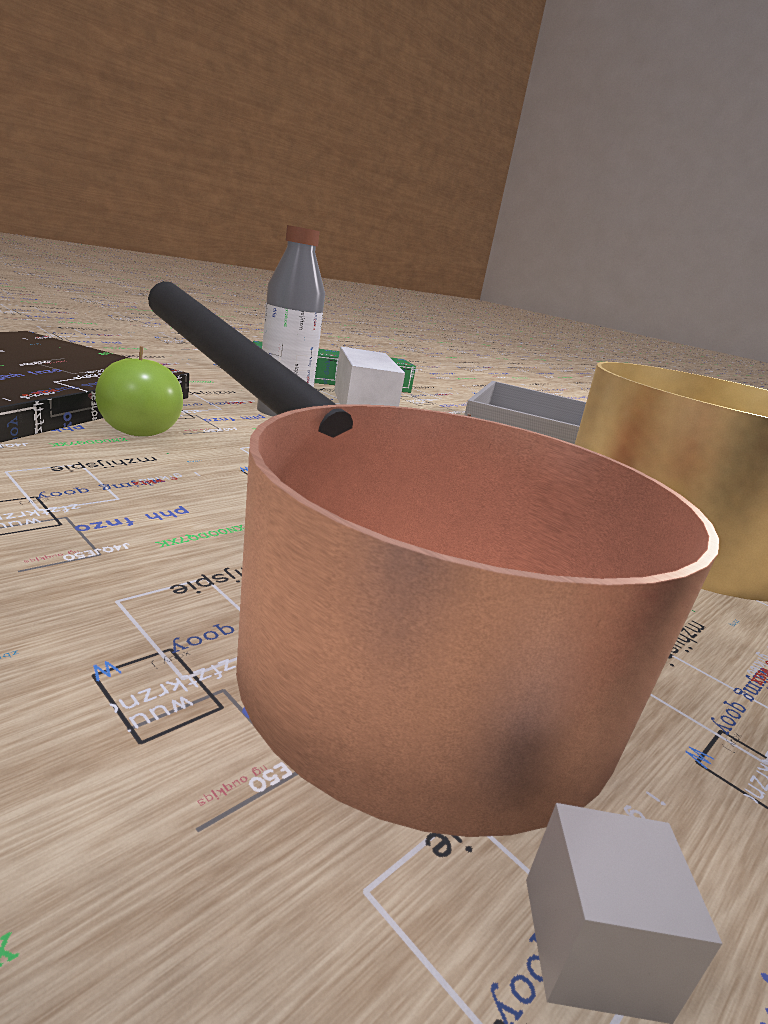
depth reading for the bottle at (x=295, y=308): 550 mm
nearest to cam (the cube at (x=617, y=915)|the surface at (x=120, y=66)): The cube at (x=617, y=915)
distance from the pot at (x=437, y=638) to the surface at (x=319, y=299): 470 mm
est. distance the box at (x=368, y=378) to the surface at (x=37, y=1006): 558 mm
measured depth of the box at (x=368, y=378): 626 mm
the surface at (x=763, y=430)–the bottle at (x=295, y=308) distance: 391 mm
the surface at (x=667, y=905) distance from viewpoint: 143 mm
